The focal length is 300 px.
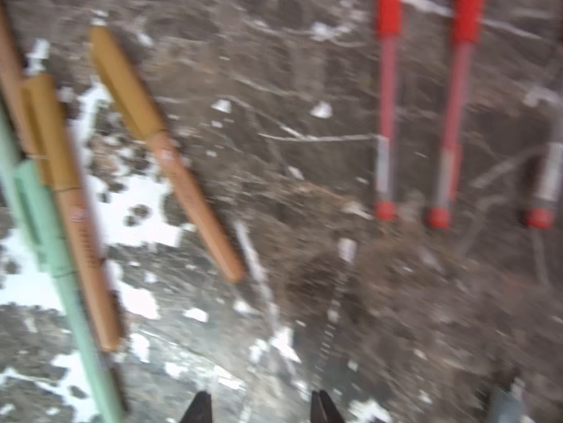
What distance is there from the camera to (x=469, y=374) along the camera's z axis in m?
0.16

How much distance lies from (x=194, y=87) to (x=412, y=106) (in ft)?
0.37

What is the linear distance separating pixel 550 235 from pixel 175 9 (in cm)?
22.2

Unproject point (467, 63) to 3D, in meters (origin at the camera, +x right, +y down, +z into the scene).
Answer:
(0.090, -0.067, 0.154)

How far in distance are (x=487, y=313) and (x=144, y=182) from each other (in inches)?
7.45

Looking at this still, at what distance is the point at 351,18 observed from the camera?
158mm

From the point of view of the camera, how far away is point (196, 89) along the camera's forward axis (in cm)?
15.5

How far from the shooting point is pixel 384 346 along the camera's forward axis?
160 millimetres

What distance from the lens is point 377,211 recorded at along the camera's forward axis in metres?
0.16

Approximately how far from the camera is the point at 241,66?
0.16 m

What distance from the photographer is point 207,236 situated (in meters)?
0.15

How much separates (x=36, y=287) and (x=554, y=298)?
0.27 m

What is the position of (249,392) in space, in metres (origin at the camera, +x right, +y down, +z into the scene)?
(-0.018, 0.090, 0.157)

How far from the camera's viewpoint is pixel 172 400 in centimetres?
15.6
